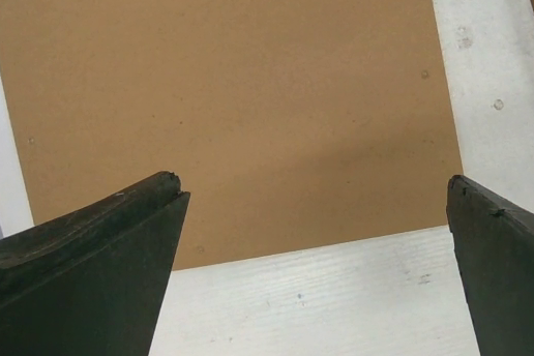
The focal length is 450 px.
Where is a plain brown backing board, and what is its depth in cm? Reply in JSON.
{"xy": [209, 7], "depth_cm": 30.3}
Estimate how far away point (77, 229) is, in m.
0.09
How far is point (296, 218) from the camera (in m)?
0.31
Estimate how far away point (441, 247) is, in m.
0.30
